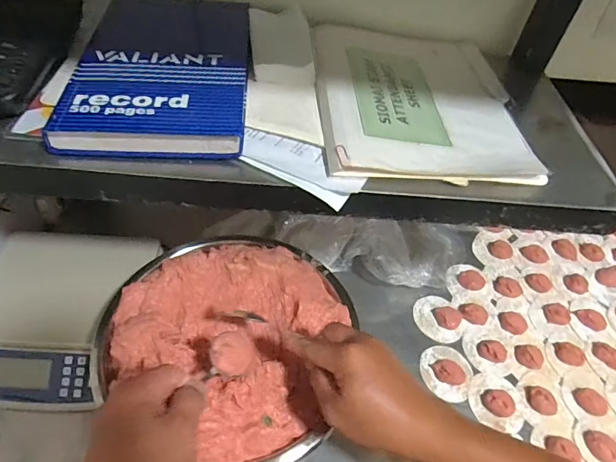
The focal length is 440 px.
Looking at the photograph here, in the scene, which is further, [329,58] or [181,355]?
[329,58]

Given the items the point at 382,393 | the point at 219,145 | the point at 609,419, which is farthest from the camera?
the point at 609,419

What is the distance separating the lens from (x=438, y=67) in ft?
1.90

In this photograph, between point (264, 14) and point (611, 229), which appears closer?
point (611, 229)

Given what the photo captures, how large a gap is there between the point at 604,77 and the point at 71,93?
29.44 inches

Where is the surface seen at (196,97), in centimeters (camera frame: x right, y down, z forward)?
(-10.9, -13.1, 43.1)

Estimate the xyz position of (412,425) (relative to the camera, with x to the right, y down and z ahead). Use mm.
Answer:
(86, 160, 361)

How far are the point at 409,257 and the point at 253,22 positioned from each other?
1.284 feet

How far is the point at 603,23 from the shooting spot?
0.64 meters

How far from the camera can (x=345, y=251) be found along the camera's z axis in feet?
2.21

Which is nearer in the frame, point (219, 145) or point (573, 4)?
point (219, 145)

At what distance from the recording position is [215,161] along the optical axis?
42.1 cm

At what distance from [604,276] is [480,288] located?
0.23 meters

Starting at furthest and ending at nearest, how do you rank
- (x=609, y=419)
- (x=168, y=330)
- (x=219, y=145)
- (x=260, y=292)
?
(x=609, y=419), (x=260, y=292), (x=168, y=330), (x=219, y=145)

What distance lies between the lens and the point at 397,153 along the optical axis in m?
0.43

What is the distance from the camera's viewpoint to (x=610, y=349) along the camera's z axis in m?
0.65

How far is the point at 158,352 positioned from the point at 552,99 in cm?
56.6

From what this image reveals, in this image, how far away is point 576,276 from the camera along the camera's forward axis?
74.9cm

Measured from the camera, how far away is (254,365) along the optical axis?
0.45m

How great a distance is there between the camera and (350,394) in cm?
36.9

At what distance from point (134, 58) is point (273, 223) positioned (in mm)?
351

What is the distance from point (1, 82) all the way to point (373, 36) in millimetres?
441

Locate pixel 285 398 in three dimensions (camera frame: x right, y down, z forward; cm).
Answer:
(-2.3, 17.1, 44.9)
